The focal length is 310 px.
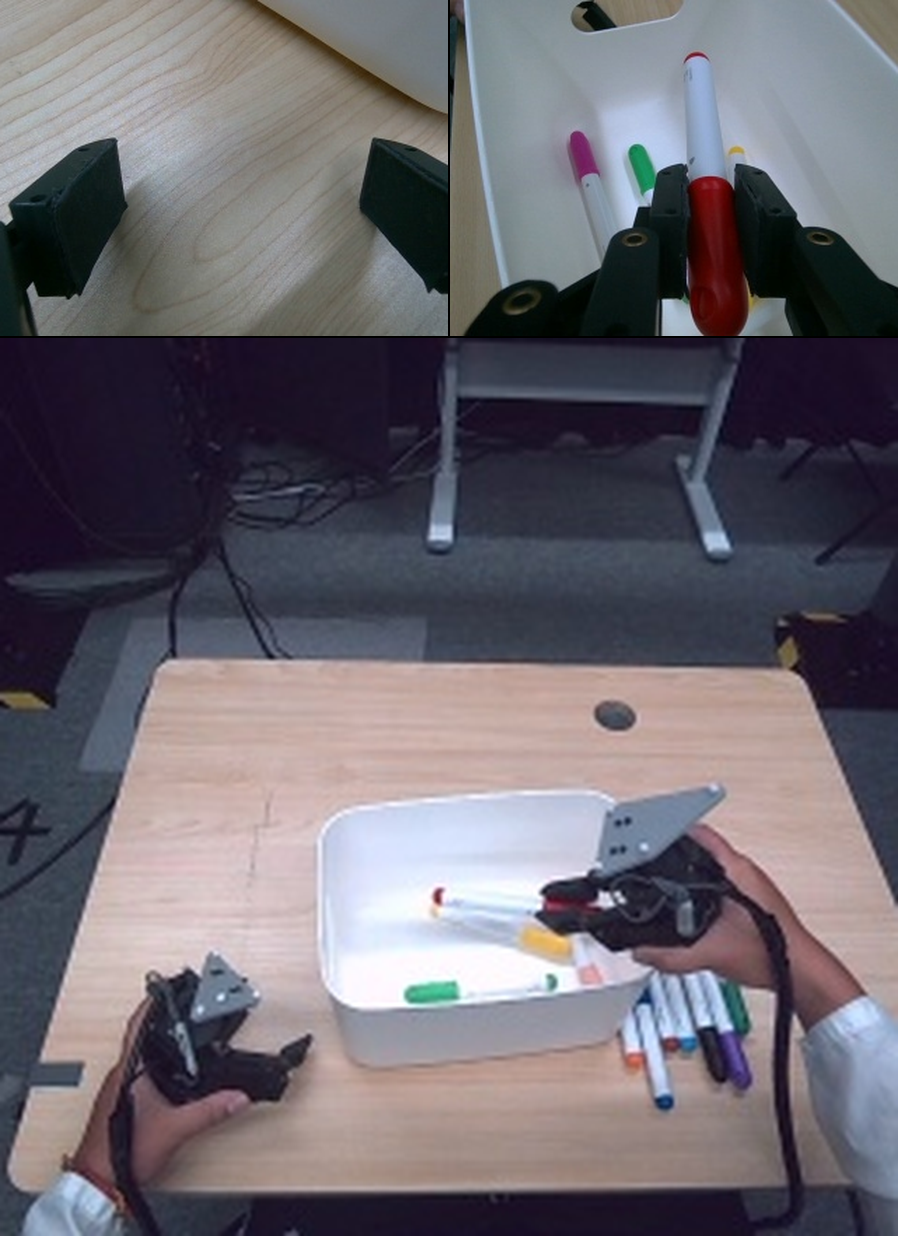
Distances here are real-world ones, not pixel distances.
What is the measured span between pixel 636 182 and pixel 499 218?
166 mm

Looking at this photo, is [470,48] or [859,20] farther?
[859,20]

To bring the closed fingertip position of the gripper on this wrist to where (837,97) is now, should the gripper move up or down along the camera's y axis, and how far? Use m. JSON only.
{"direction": "up", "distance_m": 0.050}

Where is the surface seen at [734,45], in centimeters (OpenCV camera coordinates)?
(5.1, -10.2, 25.2)

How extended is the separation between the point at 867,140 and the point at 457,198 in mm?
301

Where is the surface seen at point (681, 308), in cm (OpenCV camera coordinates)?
(0.6, 10.2, 22.0)

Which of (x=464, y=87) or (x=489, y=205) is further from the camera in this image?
(x=464, y=87)

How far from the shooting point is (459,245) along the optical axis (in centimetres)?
23.5

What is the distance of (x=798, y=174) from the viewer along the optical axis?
0.237 meters

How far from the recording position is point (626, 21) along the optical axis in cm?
36.4

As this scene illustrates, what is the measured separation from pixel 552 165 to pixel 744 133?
0.551 ft

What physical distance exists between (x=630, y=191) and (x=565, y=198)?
0.061 meters

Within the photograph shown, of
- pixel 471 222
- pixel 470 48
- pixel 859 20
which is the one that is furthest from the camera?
pixel 859 20

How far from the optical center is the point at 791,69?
21.1 cm

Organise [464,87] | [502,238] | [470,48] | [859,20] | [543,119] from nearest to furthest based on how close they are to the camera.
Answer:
[502,238], [470,48], [543,119], [464,87], [859,20]

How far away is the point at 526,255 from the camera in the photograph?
0.111 metres

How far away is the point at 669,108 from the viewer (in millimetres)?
299

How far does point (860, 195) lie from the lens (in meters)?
0.185

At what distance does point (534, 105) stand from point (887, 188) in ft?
0.736

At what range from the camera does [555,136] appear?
244 mm

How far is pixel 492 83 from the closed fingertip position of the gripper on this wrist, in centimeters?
10.9

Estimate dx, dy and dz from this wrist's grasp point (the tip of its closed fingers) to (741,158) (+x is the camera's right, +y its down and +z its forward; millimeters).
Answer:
(48, -15, 158)

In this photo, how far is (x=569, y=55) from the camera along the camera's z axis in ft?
0.760

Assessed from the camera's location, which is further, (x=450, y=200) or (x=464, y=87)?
(x=464, y=87)

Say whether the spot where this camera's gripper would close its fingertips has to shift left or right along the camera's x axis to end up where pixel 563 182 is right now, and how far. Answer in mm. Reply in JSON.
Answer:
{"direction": "left", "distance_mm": 93}

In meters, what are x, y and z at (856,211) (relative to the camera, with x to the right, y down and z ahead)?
(0.118, 0.029, 0.192)

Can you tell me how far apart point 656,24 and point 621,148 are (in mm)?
108
